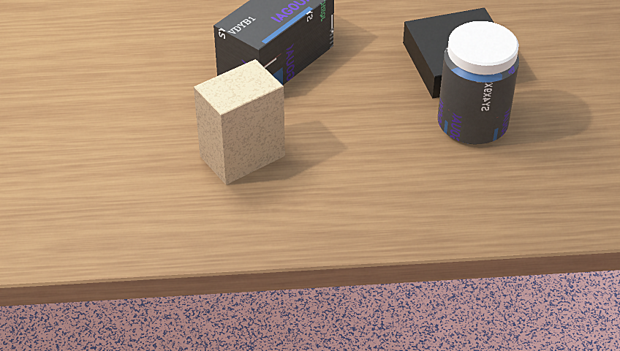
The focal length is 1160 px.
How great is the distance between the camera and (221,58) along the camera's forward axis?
121.0cm

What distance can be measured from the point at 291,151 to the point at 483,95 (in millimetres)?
198

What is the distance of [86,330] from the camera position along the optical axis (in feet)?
5.769

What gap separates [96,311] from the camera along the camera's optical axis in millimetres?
1784

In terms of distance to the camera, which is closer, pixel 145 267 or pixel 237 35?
pixel 145 267

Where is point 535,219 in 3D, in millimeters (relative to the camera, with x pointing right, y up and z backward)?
(212, -41, -1095)

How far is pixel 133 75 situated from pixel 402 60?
0.949ft

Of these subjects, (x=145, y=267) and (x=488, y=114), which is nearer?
(x=145, y=267)

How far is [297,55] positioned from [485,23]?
0.207 meters

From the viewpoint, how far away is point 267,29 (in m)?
1.179

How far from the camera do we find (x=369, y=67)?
1.248 meters

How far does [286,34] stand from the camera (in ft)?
3.887

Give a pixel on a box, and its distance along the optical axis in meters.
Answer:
(275,36), 1.172 meters

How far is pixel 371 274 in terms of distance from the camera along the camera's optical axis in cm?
106.5

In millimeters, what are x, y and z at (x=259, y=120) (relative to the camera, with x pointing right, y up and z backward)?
(-48, 52, -1095)

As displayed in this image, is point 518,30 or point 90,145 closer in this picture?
point 90,145

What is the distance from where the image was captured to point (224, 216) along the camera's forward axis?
109.6 centimetres

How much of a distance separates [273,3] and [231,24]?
0.181 ft
